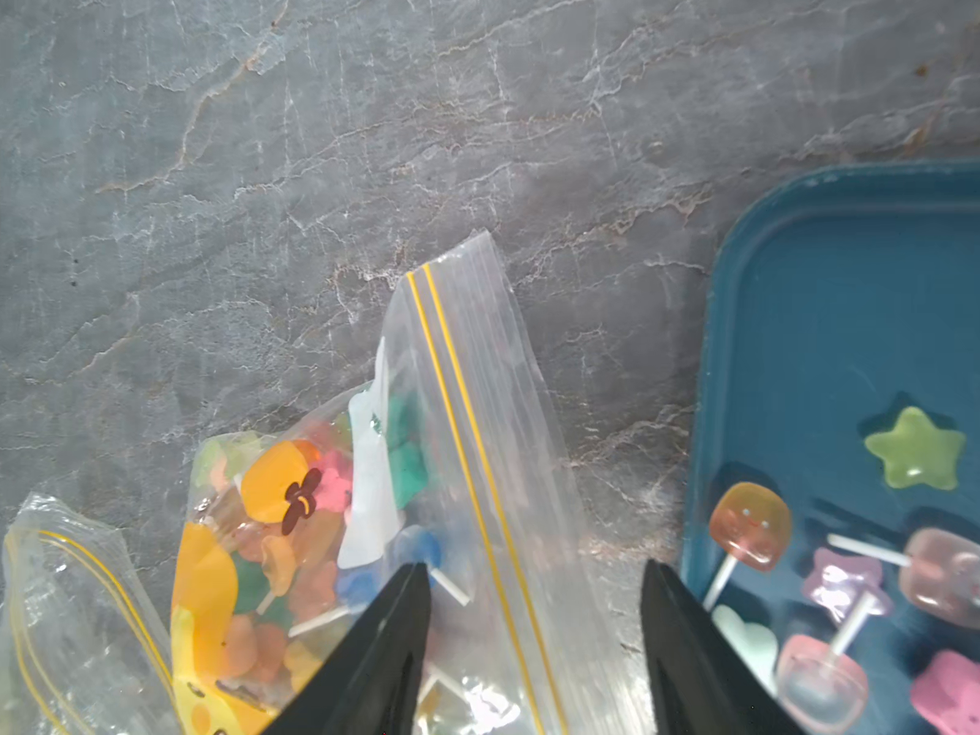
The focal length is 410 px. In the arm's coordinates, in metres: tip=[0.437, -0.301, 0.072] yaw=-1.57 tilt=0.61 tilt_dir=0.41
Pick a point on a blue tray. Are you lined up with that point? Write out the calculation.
Blue tray: at (917, 284)
Going straight down, the gripper lands at: (573, 514)
Offset right in the image: about 0.107 m
Offset up in the image: about 0.073 m
Image right, in the arm's axes = (cos(yaw), sin(yaw)) = (cos(-1.57), sin(-1.57)) = (0.001, -1.000)
Image up, in the arm's axes = (-sin(yaw), cos(yaw)) = (1.000, 0.001)
Move = offset right * image right + offset up * image up = 0.107 * (0.001, -1.000) + 0.073 * (1.000, 0.001) = (0.073, -0.107) m
Target = tip + move = (0.437, -0.301) + (0.073, -0.107) = (0.510, -0.408) m
Distance to move = sqrt(0.073^2 + (-0.107)^2) = 0.130 m
Lined up (within 0.02 m)? 0.130 >= 0.02, so no
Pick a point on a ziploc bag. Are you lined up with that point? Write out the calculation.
Ziploc bag: at (64, 669)
Going straight down, the gripper lands at: (573, 514)
Offset right in the image: about -0.297 m
Offset up in the image: about -0.105 m
Image right, in the arm's axes = (cos(yaw), sin(yaw)) = (cos(-1.57), sin(-1.57)) = (0.001, -1.000)
Image up, in the arm's axes = (-sin(yaw), cos(yaw)) = (1.000, 0.001)
Move = offset right * image right + offset up * image up = -0.297 * (0.001, -1.000) + (-0.105) * (1.000, 0.001) = (-0.105, 0.297) m
Target = tip + move = (0.437, -0.301) + (-0.105, 0.297) = (0.332, -0.004) m
Distance to move = sqrt((-0.105)^2 + 0.297^2) = 0.315 m
Lined up (within 0.02 m)? 0.315 >= 0.02, so no
